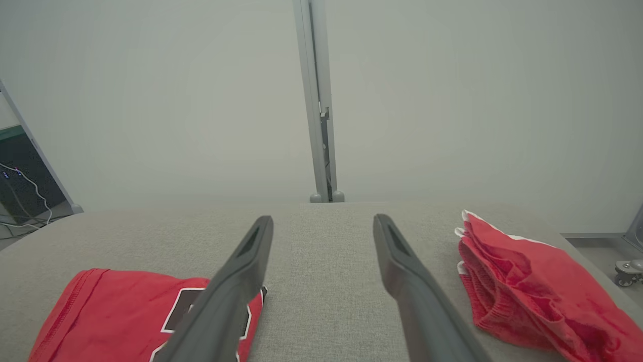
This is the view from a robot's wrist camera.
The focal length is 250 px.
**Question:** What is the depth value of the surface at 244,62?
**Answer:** about 69.4 centimetres

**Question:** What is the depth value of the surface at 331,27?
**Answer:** about 64.4 centimetres

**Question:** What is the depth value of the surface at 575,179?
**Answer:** about 69.3 centimetres

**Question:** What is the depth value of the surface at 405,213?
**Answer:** about 44.8 centimetres

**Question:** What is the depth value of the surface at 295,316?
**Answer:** about 26.3 centimetres

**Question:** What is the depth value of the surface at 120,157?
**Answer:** about 85.4 centimetres

